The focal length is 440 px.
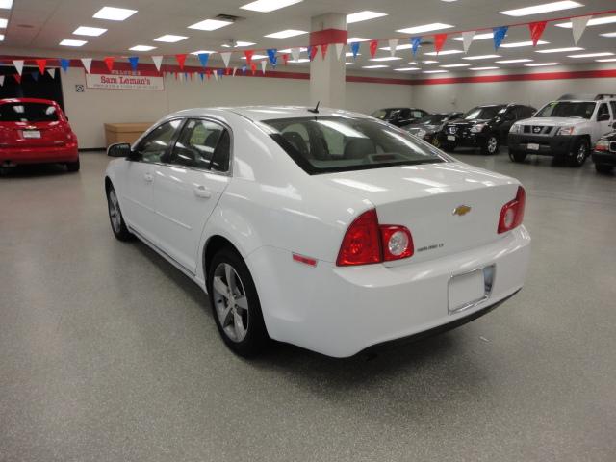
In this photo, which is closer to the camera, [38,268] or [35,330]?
[35,330]

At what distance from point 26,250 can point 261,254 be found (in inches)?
133

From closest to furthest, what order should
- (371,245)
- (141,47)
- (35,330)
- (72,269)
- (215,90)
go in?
1. (371,245)
2. (35,330)
3. (72,269)
4. (141,47)
5. (215,90)

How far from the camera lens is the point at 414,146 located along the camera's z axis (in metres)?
2.70

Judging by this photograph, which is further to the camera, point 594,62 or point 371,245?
point 594,62

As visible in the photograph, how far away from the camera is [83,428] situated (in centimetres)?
184

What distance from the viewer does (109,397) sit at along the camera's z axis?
6.74ft

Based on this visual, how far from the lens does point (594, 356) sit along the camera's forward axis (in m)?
2.41

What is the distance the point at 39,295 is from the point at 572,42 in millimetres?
16007

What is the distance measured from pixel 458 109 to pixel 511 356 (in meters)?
25.1

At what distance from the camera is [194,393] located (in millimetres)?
2082

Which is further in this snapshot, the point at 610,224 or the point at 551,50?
the point at 551,50

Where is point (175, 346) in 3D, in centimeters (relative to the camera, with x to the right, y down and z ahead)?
(-76, 67, 250)

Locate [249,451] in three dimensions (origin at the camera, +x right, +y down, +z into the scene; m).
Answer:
(-0.23, 0.87, 1.72)

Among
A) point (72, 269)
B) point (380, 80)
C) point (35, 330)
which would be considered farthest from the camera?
point (380, 80)

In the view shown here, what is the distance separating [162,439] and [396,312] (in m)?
1.09

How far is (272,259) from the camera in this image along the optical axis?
6.42 ft

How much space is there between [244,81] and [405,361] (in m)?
18.9

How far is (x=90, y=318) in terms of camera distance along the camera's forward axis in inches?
113

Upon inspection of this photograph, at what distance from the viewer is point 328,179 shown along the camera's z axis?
6.50ft

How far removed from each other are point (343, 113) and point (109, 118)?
1562 cm

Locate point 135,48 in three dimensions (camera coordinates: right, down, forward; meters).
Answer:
(-5.91, -6.24, 14.91)

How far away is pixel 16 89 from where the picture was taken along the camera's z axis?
15.0 metres
